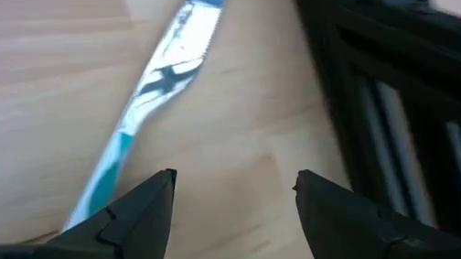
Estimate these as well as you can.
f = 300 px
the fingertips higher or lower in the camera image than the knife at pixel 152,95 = Lower.
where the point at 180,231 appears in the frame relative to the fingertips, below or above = Below.
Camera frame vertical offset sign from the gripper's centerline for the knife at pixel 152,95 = Up.
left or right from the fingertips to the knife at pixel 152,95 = Left.
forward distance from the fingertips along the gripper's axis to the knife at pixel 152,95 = 1.3 cm.
